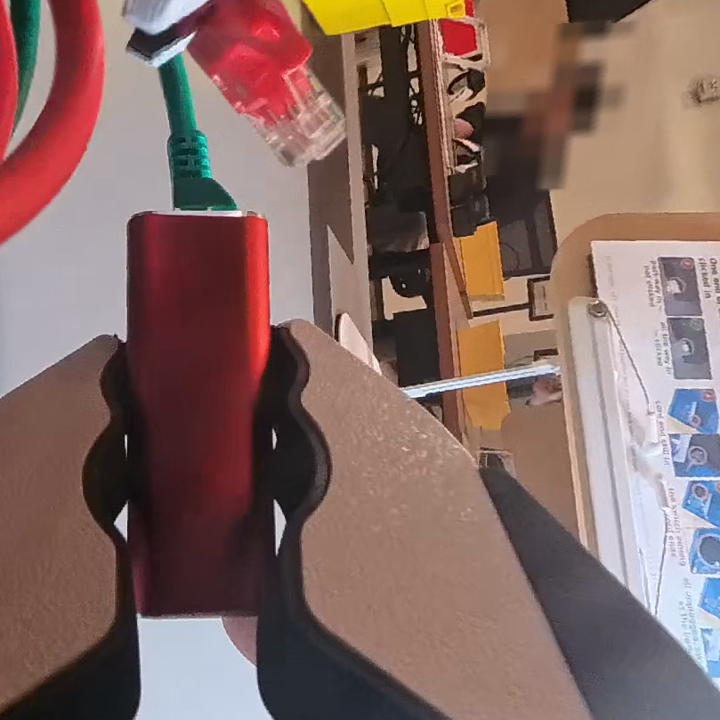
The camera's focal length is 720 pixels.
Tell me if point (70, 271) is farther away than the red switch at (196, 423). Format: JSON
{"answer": true}
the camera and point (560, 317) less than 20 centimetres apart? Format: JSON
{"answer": false}
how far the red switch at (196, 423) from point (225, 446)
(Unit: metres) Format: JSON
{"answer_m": 0.006}
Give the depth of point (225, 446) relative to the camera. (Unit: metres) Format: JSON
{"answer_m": 0.108}
